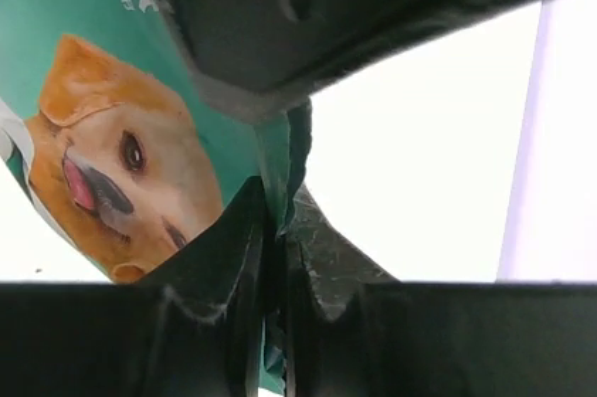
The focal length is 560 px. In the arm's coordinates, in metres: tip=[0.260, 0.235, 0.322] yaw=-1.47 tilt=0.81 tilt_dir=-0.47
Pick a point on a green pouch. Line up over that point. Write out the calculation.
Green pouch: pixel (51, 33)
Spot straight below the gripper: (71, 68)
Gap right in the image ≈ -0.043 m
Gap up in the image ≈ 0.040 m
Image right, in the arm's axes = (cos(yaw), sin(yaw)) = (cos(-1.47), sin(-1.47)) = (0.101, -0.995)
Image up, in the arm's axes = (-sin(yaw), cos(yaw)) = (0.995, 0.101)
Move = gap right * image right + gap up * image up = -0.043 * (0.101, -0.995) + 0.040 * (0.995, 0.101) = (0.035, 0.047) m
New position = tip + move = (0.260, 0.235) + (0.035, 0.047) = (0.295, 0.282) m
Length of the move = sqrt(0.035^2 + 0.047^2) = 0.059 m
Lined up before the move (within 0.02 m)? 0.059 >= 0.02, so no
